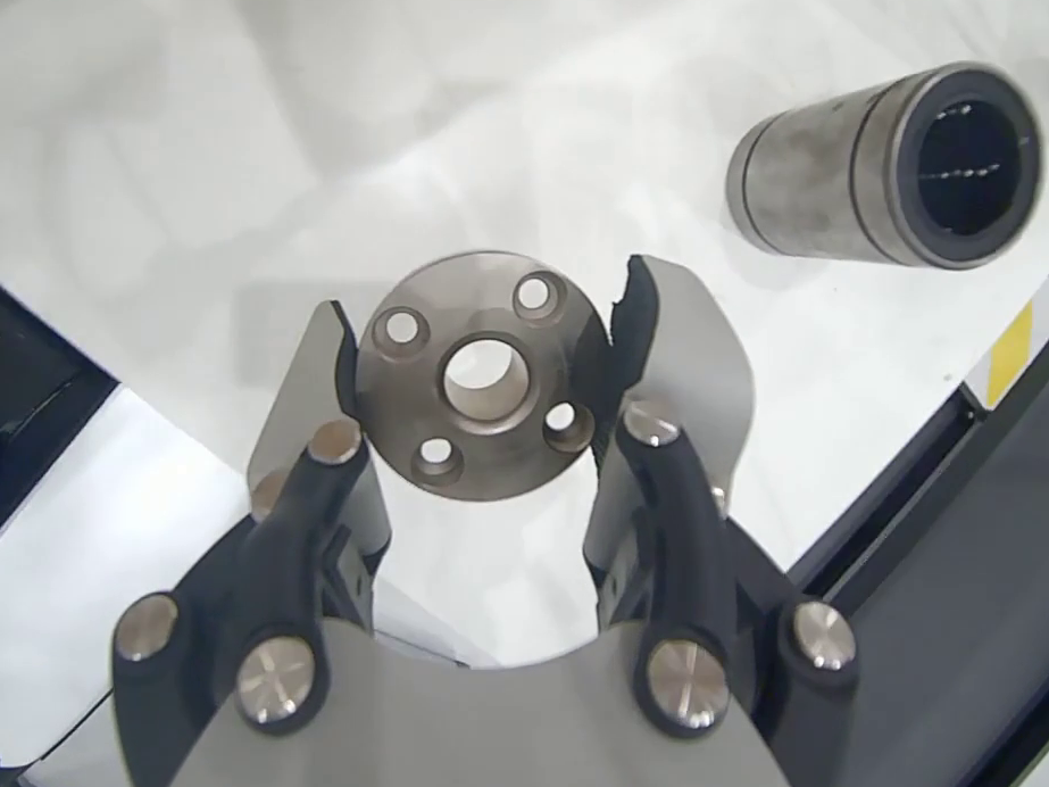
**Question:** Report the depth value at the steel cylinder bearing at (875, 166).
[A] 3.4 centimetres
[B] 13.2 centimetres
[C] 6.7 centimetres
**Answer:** B

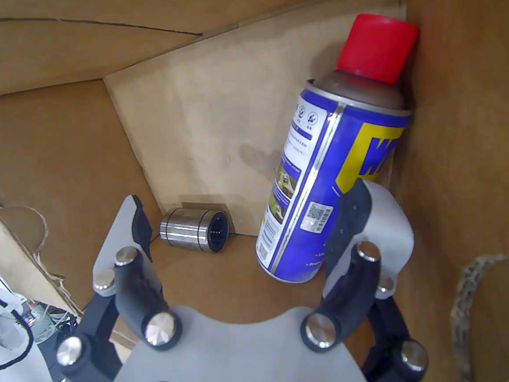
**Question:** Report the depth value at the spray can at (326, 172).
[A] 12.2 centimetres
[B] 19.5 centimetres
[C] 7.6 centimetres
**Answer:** A

